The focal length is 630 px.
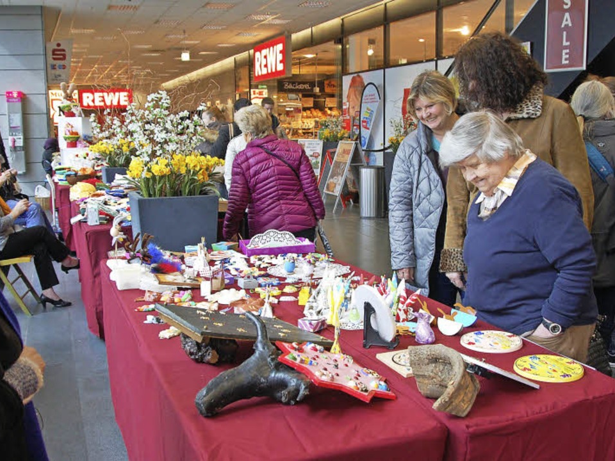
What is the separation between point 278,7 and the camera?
38.3 feet

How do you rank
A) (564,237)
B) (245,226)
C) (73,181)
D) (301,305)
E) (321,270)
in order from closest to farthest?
(564,237) < (301,305) < (321,270) < (245,226) < (73,181)

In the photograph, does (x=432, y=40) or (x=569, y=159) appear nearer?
(x=569, y=159)

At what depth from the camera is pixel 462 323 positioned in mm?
1784

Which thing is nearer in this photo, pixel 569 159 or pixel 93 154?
pixel 569 159

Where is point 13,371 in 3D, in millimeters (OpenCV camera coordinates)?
(-606, 292, 1310)

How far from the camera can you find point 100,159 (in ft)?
20.3

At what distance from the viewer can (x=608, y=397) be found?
1.38m

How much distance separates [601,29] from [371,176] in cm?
390

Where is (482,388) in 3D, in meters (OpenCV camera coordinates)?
(0.39, 0.35, 1.40)

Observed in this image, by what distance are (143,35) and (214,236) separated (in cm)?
1330

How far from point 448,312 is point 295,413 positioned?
88 cm

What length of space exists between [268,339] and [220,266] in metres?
1.09

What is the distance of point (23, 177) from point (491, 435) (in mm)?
12191

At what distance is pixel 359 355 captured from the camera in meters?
1.62

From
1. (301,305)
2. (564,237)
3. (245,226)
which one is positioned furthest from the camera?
(245,226)

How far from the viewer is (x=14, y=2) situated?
1109cm

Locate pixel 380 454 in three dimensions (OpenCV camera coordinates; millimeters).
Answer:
(137, 417, 1179)

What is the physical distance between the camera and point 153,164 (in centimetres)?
310

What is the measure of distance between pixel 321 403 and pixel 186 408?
0.28 metres

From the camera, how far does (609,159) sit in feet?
9.32

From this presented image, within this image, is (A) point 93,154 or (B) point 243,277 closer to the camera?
(B) point 243,277

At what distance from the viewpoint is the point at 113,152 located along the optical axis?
18.7 feet
